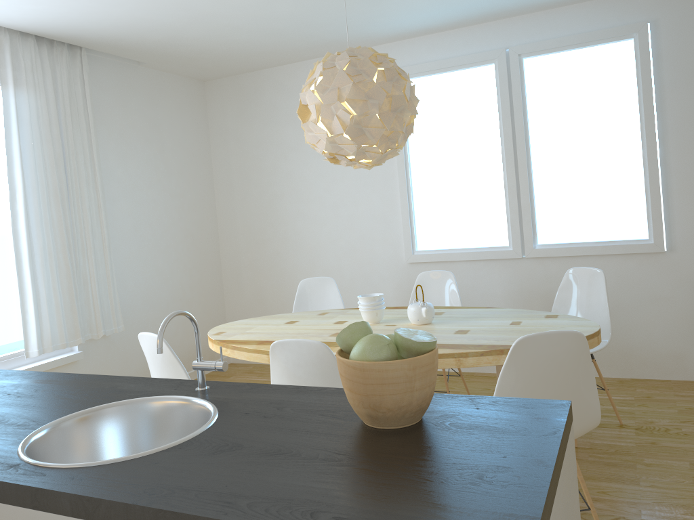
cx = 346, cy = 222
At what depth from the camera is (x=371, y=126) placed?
2927 mm

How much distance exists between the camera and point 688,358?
13.5ft

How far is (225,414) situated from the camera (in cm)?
132

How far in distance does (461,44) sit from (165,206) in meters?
2.77

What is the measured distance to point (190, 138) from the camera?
547cm

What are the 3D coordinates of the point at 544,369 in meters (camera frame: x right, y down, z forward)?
(0.68, 0.51, 2.07)

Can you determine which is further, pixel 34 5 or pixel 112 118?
pixel 112 118

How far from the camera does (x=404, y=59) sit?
191 inches

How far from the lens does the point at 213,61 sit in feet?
16.4

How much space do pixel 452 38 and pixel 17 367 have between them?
3867 mm

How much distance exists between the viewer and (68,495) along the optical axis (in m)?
0.99

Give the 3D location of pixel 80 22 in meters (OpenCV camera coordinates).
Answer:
(-1.69, -1.27, 3.79)

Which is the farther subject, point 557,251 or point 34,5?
point 557,251

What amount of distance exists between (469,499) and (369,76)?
234 cm

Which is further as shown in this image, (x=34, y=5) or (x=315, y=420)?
(x=34, y=5)

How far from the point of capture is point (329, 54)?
317 cm

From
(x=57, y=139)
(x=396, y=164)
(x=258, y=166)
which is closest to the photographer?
(x=57, y=139)

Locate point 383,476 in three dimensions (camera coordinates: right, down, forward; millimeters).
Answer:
(59, 403, 951)

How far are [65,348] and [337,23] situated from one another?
2896mm

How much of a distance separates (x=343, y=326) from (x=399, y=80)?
1.37m

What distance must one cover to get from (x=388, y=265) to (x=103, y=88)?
2.64 m

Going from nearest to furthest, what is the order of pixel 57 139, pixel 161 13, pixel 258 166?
pixel 161 13 → pixel 57 139 → pixel 258 166

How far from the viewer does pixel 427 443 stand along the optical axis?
1.07 metres
